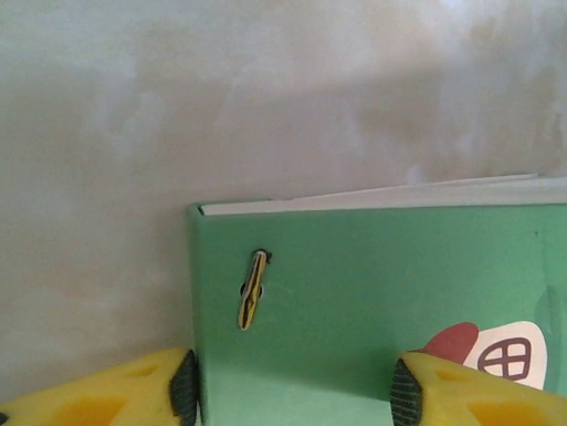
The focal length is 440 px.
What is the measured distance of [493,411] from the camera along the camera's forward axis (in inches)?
2.75

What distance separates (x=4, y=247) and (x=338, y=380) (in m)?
0.069

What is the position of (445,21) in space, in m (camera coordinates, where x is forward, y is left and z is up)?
(0.122, -0.046, 0.054)

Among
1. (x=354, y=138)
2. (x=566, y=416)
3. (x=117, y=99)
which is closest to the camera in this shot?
(x=566, y=416)

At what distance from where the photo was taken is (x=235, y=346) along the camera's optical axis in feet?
0.277

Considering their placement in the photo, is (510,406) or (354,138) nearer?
(510,406)

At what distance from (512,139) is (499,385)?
0.100 m

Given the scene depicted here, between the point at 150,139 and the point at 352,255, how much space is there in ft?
0.151

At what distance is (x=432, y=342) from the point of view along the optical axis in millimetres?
92

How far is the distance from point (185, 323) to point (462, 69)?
0.347 feet

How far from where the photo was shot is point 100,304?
88mm

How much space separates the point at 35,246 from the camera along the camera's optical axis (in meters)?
0.081

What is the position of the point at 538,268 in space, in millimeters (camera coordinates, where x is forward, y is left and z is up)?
(92, -55, -12)

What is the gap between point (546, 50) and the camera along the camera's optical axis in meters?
0.147

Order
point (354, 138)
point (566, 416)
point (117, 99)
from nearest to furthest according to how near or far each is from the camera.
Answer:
point (566, 416) → point (117, 99) → point (354, 138)

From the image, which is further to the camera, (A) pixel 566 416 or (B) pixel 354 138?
(B) pixel 354 138

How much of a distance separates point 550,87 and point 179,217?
0.140 meters

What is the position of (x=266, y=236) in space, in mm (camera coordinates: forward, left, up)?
(81, 3, -4)

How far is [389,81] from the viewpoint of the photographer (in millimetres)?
115

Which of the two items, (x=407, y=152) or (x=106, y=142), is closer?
(x=106, y=142)

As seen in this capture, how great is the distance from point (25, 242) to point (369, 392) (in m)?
0.074

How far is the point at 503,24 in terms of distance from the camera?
13.4 centimetres

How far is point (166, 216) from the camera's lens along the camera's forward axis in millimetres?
92
